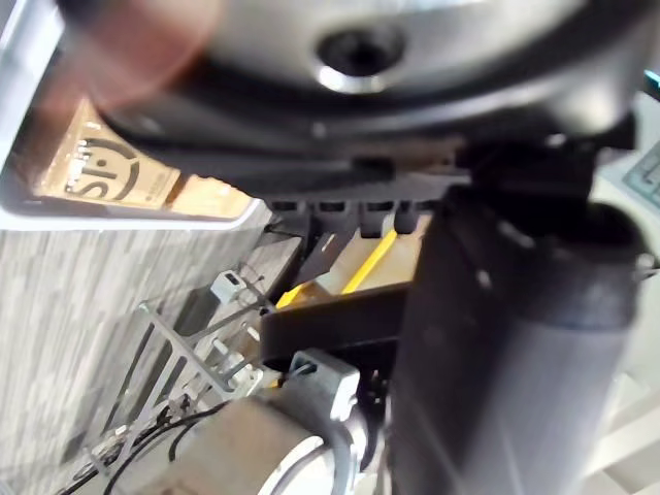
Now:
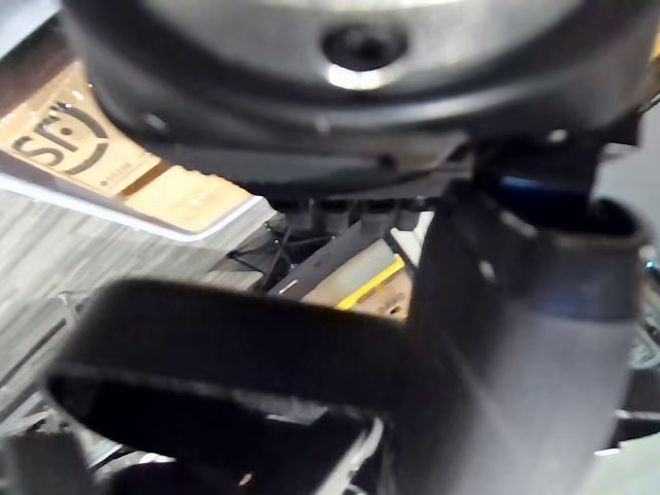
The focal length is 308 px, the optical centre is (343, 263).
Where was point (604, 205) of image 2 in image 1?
on the gripper
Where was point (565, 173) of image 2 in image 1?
on the gripper
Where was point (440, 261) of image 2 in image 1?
on the gripper
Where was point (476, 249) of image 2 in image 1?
on the gripper
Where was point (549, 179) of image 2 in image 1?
on the gripper
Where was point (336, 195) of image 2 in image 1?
on the gripper
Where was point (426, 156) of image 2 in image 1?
on the gripper
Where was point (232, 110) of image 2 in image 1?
on the gripper
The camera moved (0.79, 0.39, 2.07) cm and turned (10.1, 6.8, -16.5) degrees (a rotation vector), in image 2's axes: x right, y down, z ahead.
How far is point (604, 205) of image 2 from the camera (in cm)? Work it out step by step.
Same point in image 1: it moves with the camera, so can't triangulate
Estimated depth ≈ 5.1 cm
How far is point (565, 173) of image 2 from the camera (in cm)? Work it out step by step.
Same point in image 1: it moves with the camera, so can't triangulate
Estimated depth ≈ 4.9 cm
